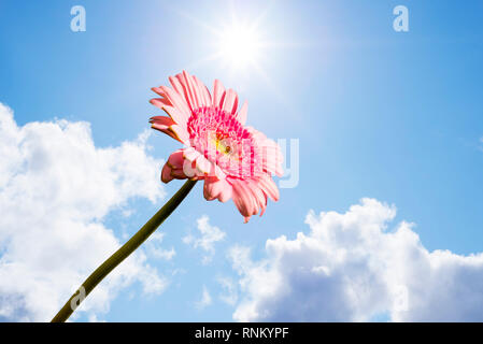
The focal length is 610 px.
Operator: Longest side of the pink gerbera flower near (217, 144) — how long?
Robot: Roughly 3.8 inches at its longest.
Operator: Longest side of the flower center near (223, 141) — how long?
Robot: Roughly 2.2 inches at its longest.
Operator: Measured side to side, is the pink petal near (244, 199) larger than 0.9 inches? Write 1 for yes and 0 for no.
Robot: 0
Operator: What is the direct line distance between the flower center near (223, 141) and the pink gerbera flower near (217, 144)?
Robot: Straight line: 0.3 inches.
